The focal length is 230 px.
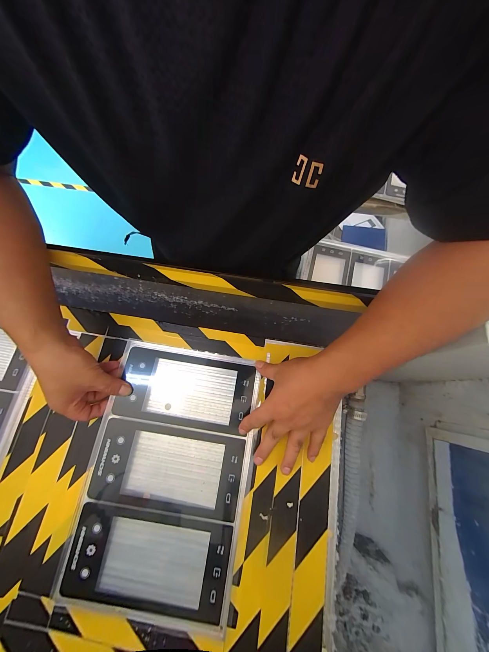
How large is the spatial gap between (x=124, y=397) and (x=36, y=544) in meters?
0.210

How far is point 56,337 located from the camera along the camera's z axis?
0.278m

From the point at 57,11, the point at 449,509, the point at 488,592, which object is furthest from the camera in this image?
the point at 449,509

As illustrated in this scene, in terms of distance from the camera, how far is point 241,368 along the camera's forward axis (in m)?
0.358

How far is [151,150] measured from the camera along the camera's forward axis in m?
0.200

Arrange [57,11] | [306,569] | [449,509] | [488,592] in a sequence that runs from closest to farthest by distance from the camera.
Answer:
[57,11] < [306,569] < [488,592] < [449,509]

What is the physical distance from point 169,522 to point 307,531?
18.4cm

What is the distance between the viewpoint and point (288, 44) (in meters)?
0.133

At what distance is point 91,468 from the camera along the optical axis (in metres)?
0.313

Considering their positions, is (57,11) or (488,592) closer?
(57,11)

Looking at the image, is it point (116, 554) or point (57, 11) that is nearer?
point (57, 11)

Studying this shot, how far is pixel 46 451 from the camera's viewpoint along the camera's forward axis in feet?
1.086

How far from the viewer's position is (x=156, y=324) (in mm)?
378

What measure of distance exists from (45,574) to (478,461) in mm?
650

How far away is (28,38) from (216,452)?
16.52 inches

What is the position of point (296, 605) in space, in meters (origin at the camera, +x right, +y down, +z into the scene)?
(0.064, 0.343, 0.278)

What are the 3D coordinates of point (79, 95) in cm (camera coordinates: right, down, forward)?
(-12.3, -17.3, 17.0)

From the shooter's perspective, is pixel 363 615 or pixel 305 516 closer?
pixel 305 516

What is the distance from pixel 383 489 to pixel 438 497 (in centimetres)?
17.4

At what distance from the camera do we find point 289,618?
276mm

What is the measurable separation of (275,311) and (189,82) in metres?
0.265

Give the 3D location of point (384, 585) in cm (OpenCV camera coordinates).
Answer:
(25.8, 48.0, 41.9)

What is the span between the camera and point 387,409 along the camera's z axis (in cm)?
61.9
